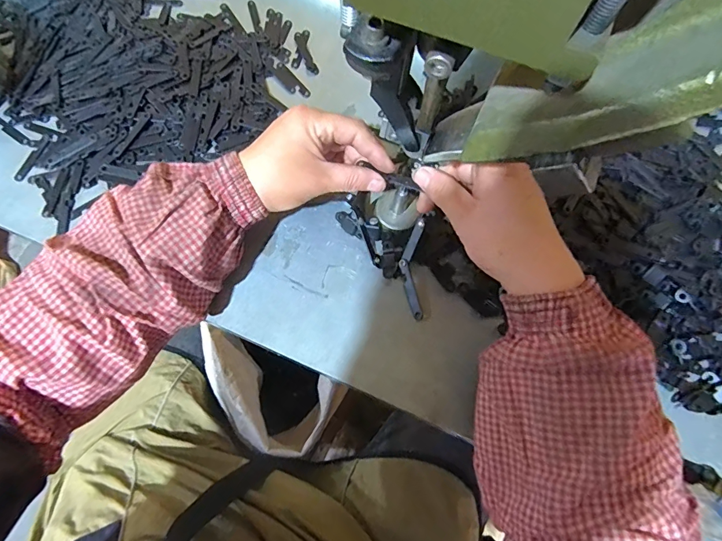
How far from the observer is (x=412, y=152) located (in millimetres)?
277

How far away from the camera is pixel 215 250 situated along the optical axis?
306mm

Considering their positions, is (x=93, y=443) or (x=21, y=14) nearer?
(x=21, y=14)

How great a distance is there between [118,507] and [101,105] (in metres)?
0.417

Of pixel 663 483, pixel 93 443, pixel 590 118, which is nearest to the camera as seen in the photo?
pixel 590 118

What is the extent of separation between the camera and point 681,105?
0.142 m

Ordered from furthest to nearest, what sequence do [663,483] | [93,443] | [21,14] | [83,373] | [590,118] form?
[93,443], [21,14], [83,373], [663,483], [590,118]

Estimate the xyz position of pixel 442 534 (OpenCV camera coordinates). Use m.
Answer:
(0.085, 0.280, 0.465)

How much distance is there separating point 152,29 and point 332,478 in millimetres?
575

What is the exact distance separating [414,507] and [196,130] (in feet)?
1.519

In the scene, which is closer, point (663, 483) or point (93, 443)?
point (663, 483)

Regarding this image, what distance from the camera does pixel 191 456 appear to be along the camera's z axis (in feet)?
1.672

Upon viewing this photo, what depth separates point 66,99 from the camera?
394 mm

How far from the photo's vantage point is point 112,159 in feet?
1.240

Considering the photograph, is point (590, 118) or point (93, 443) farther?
point (93, 443)

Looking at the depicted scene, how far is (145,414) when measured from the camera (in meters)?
0.539

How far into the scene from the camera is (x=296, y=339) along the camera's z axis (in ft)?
1.131

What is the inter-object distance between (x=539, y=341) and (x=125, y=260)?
27.5 cm

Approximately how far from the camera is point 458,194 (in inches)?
11.71

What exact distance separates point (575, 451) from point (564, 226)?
193 mm

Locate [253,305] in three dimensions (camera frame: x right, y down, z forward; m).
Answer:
(-0.092, 0.029, 0.353)

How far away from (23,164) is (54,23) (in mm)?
175

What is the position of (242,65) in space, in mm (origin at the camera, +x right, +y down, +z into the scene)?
(-122, -210, 417)
